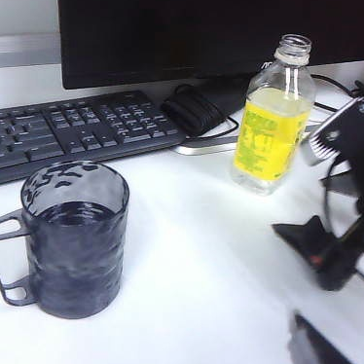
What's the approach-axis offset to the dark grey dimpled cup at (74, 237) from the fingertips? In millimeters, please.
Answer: ~162 millimeters
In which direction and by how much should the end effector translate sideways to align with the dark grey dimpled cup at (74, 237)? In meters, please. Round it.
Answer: 0.05 meters left
